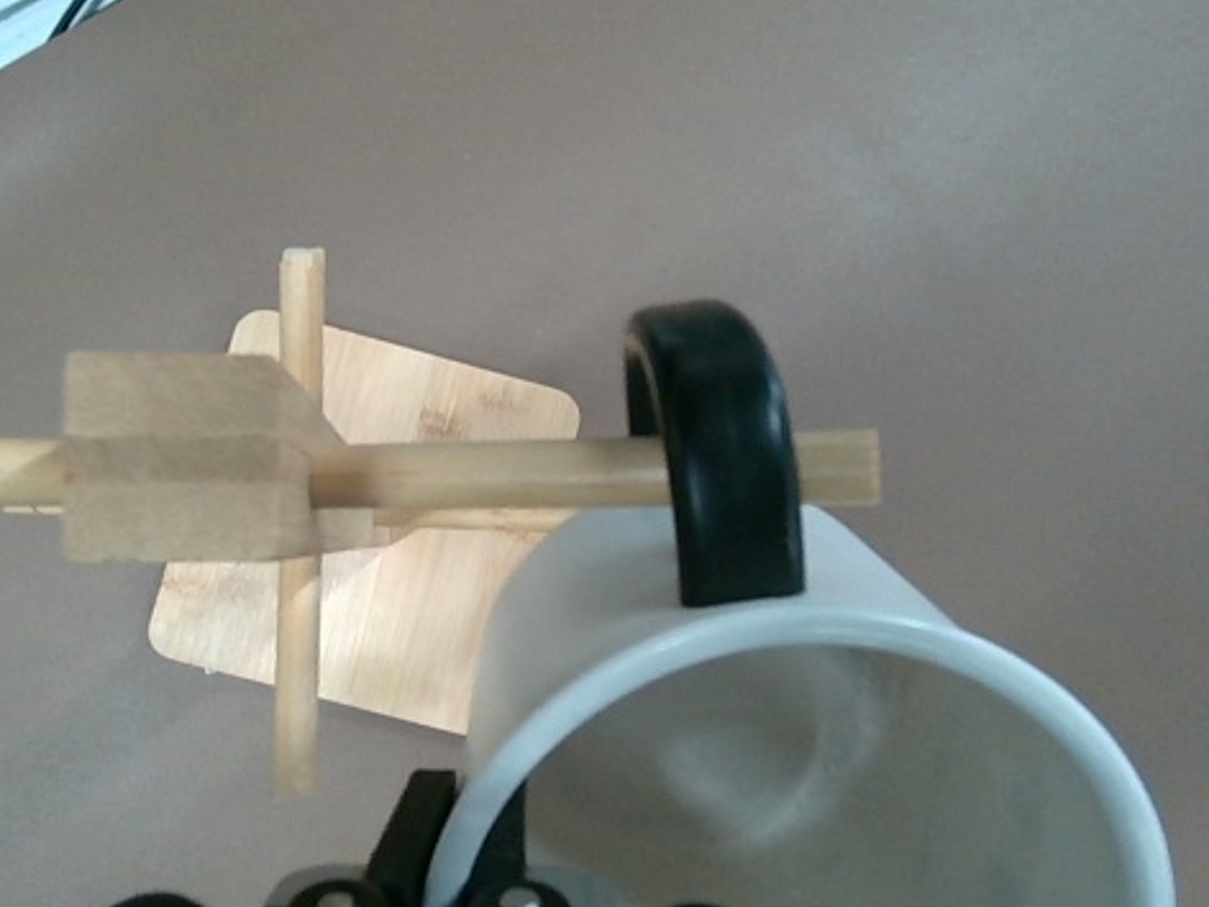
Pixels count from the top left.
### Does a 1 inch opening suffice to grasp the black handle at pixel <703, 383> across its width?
Yes.

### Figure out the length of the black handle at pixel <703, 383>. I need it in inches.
1.5 inches.

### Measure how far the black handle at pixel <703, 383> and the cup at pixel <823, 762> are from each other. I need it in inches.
4.5 inches.

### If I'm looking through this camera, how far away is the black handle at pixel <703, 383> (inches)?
4.7 inches.

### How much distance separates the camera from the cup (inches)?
8.0 inches.

